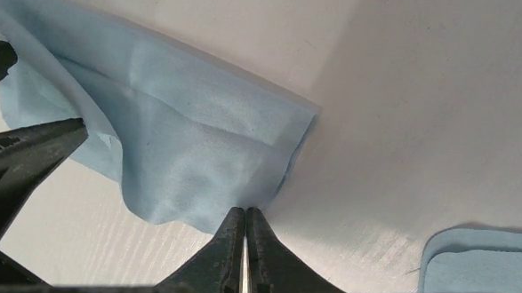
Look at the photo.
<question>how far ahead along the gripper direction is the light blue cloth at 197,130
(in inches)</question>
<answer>0.8 inches.</answer>
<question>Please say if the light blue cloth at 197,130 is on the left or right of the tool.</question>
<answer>Left.</answer>
